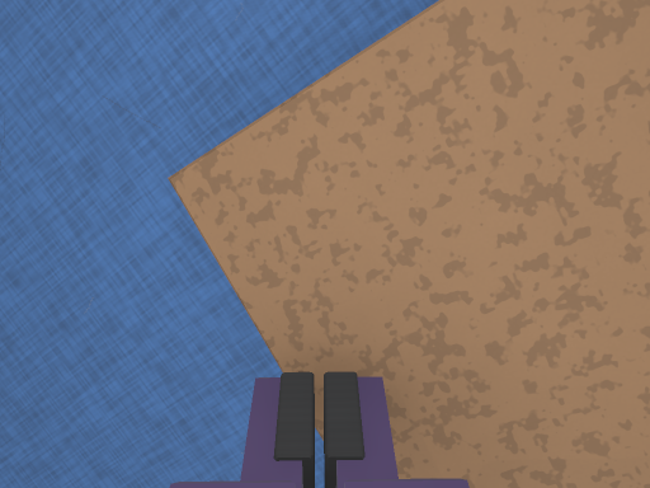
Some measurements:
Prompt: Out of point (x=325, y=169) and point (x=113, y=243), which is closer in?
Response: point (x=325, y=169)

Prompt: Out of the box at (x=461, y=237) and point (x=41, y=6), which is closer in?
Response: the box at (x=461, y=237)

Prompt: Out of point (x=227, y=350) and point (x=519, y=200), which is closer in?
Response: point (x=519, y=200)

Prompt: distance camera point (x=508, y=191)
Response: 3.8in

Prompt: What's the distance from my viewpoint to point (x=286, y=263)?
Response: 4.3in

